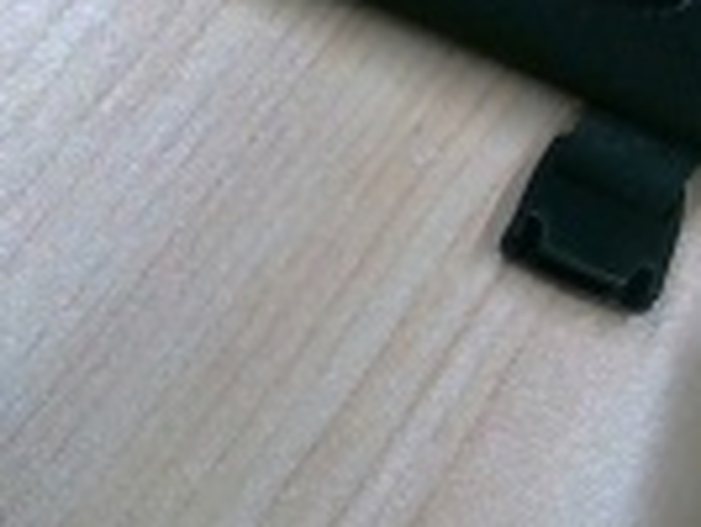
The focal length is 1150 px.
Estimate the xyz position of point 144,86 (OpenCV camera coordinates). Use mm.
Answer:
(-20, -17, 107)

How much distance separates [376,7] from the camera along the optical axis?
0.373 feet

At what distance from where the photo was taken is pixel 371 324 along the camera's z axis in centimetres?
10.1

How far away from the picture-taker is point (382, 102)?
0.359 ft

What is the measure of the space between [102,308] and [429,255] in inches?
1.16

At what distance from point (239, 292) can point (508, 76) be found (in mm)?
34

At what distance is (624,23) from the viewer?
110 mm

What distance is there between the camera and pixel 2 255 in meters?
0.098

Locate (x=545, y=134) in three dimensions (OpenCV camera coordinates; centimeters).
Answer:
(1.8, -1.2, 11.1)

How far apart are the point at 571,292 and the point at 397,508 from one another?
2.5 cm

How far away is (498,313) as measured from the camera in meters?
0.103

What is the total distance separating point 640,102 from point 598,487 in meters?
0.036

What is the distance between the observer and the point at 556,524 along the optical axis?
0.097 meters

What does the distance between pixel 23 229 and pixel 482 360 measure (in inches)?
1.64

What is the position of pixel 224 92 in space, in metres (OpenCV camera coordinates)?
(-0.012, -0.016, 0.107)

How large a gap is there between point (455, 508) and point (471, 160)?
32 millimetres

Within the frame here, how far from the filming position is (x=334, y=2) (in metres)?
0.113

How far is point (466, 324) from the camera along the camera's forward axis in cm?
10.2
